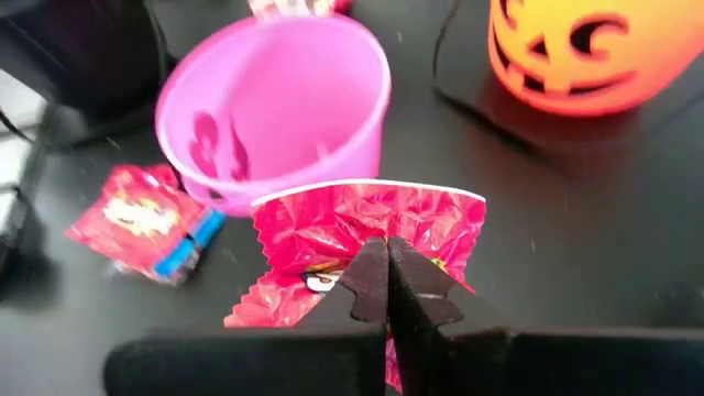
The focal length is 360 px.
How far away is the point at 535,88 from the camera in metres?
0.291

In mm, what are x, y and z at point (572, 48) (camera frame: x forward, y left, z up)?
(243, -152, 101)

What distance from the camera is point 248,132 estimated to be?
29.8cm

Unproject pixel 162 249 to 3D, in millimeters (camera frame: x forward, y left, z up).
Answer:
(279, 149, -42)

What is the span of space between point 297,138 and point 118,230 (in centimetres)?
16.6

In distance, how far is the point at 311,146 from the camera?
33.0 centimetres

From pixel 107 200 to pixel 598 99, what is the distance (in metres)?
0.409

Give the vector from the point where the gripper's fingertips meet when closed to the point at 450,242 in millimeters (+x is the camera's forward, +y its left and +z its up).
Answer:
(18, -25, 2)

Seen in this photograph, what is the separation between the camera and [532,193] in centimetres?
28.3

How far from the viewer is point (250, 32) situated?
10.01 inches

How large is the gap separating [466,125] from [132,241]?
300 mm

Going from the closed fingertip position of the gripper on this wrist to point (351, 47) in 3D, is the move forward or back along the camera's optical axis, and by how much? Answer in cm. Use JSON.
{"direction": "forward", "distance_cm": 13.7}

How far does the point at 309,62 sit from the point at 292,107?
4.5cm

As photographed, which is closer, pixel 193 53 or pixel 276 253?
pixel 276 253

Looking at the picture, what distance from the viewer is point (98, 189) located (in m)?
0.352

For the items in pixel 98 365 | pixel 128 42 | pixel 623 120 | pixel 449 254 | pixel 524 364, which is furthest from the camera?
pixel 128 42

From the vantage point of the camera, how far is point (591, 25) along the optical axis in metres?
0.224

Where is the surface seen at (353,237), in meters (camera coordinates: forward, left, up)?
(0.127, -0.001, -0.015)

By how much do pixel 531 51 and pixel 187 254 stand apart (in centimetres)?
31.1

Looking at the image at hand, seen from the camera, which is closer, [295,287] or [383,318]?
[383,318]

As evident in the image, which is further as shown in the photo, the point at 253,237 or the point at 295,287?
the point at 253,237

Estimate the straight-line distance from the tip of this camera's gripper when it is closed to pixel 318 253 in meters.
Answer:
0.030

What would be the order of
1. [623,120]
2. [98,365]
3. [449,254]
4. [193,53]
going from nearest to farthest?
[449,254] < [193,53] < [98,365] < [623,120]

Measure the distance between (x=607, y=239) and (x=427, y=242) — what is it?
206 mm

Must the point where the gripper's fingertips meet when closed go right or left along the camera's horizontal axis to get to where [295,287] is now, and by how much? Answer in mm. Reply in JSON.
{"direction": "left", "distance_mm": 31}

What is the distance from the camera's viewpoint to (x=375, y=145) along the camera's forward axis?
213mm

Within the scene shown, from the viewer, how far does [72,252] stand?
0.319 metres
